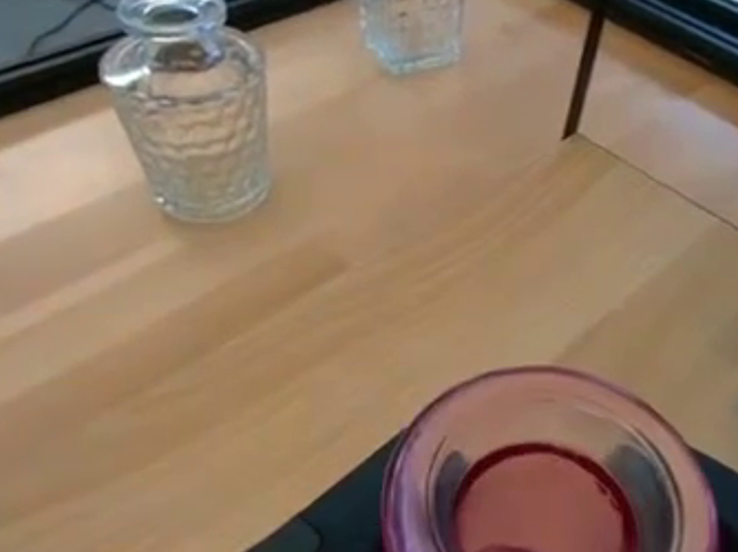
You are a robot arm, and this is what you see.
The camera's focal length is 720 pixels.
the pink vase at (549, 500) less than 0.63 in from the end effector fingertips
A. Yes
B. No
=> B
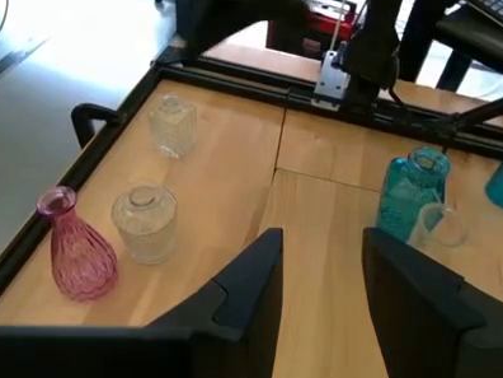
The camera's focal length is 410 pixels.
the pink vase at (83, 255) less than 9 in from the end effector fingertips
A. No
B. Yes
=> A
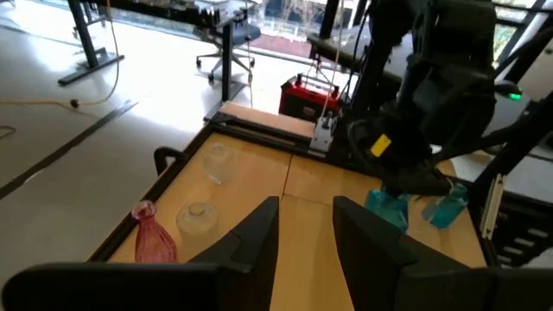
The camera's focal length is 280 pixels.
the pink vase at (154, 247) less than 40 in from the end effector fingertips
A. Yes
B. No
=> A
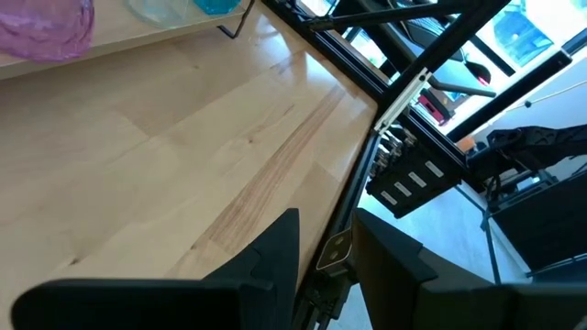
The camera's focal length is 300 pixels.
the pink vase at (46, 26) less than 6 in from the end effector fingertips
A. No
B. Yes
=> A
